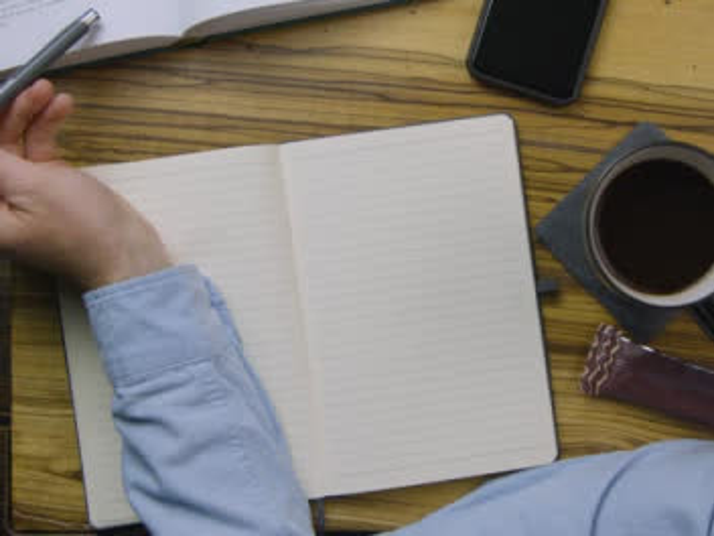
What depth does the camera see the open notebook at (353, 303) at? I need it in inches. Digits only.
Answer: 26.7
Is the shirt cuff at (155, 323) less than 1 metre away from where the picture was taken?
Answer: Yes.
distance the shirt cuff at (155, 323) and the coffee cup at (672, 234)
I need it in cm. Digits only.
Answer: 29.9
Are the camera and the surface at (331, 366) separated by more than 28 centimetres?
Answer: Yes.
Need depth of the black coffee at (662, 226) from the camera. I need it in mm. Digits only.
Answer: 622
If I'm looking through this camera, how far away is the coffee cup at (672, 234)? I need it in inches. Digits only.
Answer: 24.4
